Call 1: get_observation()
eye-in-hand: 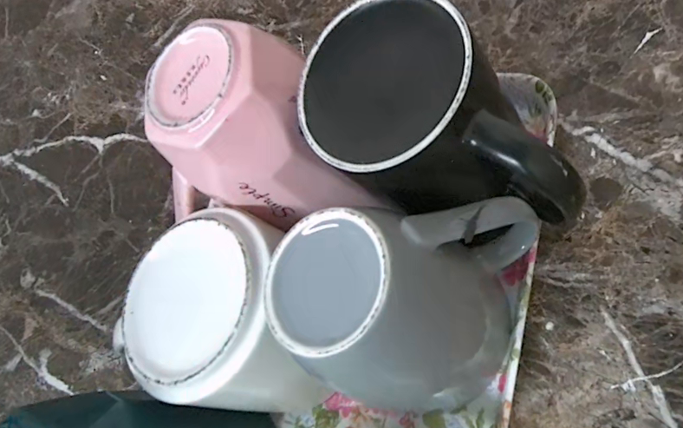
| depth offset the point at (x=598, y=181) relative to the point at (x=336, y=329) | 7 centimetres |
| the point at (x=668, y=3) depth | 28 centimetres |
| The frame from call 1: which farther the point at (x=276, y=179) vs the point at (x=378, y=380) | the point at (x=276, y=179) |
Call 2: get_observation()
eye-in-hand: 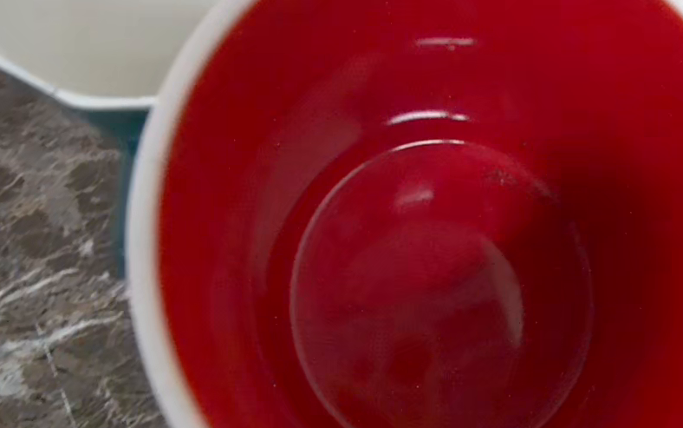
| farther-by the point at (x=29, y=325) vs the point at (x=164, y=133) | 19 centimetres |
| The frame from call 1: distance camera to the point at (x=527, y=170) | 22 centimetres |
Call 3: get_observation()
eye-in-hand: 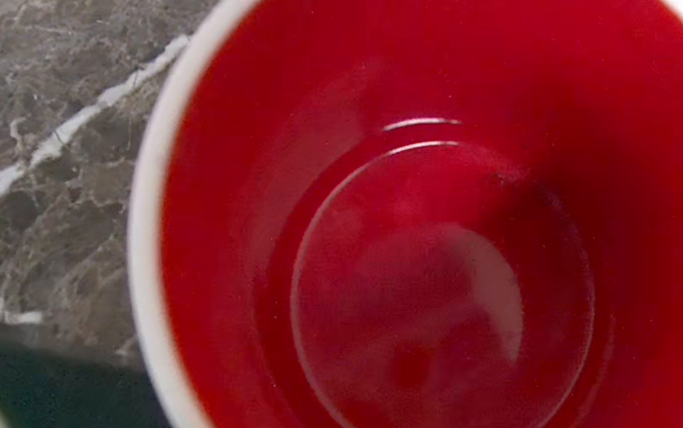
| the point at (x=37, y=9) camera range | 25 centimetres |
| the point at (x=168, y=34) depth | 24 centimetres |
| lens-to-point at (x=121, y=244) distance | 22 centimetres |
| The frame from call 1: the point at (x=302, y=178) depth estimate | 29 centimetres |
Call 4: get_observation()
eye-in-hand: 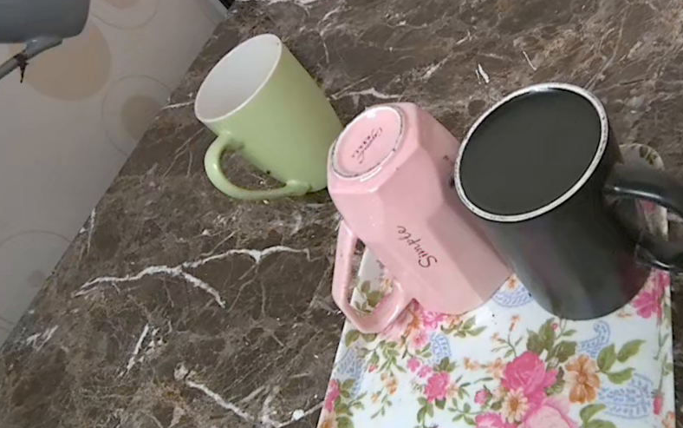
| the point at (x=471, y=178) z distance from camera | 28 centimetres |
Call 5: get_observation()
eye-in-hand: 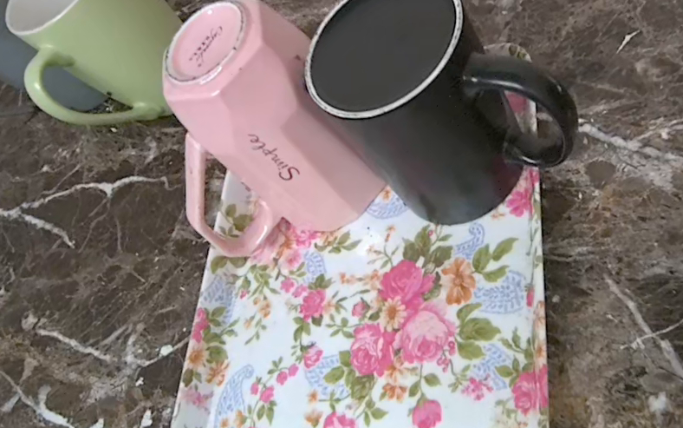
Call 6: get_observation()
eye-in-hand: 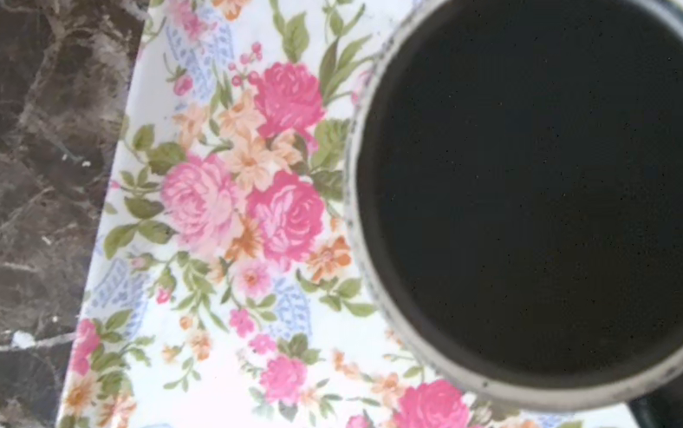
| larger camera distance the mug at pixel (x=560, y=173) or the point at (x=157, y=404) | the point at (x=157, y=404) |
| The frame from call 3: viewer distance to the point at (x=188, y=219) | 8 centimetres |
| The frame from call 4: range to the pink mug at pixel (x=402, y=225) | 31 centimetres |
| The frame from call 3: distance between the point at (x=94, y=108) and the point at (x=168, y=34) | 4 centimetres |
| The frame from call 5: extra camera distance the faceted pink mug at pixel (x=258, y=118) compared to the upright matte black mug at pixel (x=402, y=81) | 5 centimetres |
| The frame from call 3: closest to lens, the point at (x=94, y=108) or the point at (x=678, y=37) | the point at (x=678, y=37) |
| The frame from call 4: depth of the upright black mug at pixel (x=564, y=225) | 24 centimetres |
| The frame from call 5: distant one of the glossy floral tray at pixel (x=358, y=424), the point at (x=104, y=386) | the point at (x=104, y=386) |
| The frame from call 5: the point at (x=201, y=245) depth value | 43 centimetres |
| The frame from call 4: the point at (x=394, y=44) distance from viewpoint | 58 centimetres |
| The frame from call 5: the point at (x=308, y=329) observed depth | 35 centimetres |
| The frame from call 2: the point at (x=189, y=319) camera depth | 8 centimetres |
